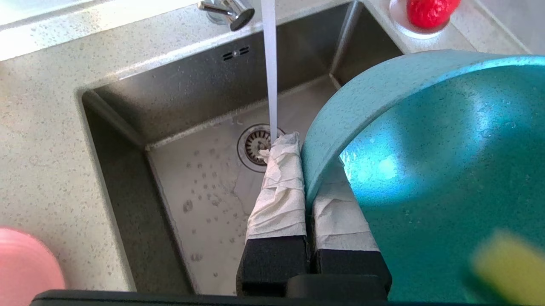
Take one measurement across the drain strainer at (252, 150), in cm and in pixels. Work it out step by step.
Physical size: about 10.5 cm
Edge pixels: (249, 168), (258, 124)
Size in pixels = sqrt((258 - 249)^2 + (168 - 124)^2) = 45 px
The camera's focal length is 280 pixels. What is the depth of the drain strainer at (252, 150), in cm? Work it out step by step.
Distance = focal length * physical size / size in pixels = 280 * 10.5 / 45 = 65.3 cm
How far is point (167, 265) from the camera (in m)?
0.442
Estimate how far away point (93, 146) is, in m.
0.371
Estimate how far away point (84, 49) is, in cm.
43.0
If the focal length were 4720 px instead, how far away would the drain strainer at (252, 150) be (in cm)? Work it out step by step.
Distance = focal length * physical size / size in pixels = 4720 * 10.5 / 45 = 1101.3 cm
